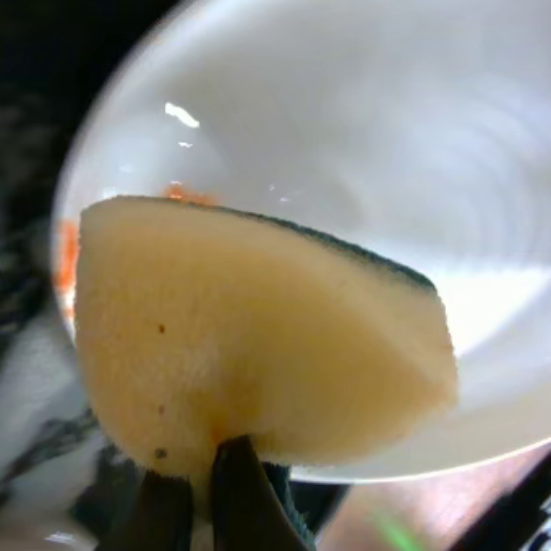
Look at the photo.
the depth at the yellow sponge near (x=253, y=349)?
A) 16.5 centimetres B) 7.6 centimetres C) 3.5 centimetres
B

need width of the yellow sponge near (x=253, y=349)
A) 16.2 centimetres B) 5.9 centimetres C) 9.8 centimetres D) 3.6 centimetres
D

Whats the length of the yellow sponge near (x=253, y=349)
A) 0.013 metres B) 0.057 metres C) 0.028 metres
B

